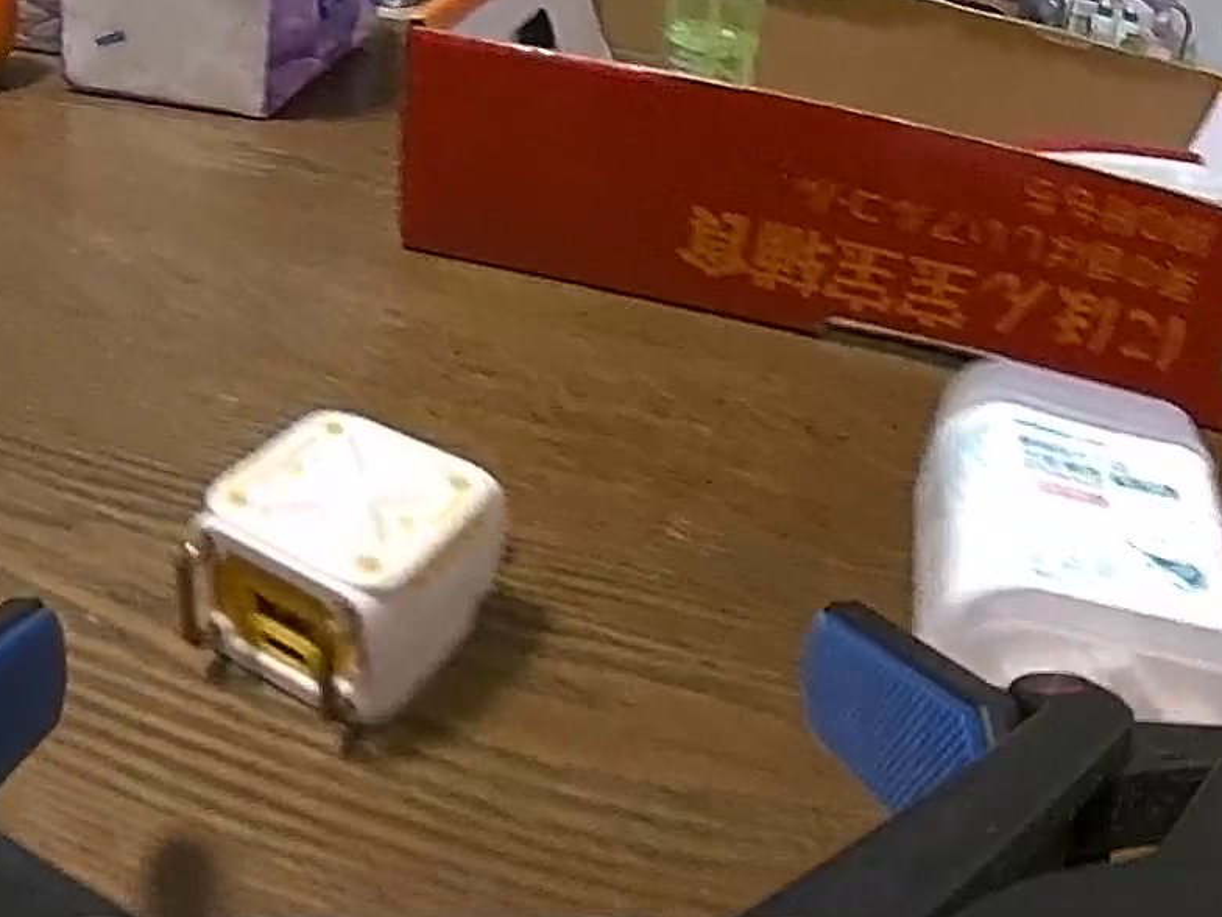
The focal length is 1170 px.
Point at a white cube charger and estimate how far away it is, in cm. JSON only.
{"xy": [354, 562], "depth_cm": 18.4}
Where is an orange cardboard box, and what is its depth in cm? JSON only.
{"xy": [907, 226], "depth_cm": 30.6}
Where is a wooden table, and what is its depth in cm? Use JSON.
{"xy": [128, 273], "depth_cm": 33.6}
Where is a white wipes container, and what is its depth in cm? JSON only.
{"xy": [1079, 523], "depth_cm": 18.9}
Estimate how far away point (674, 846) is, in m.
0.176
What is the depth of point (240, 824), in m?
0.175
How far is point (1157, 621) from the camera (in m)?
0.168
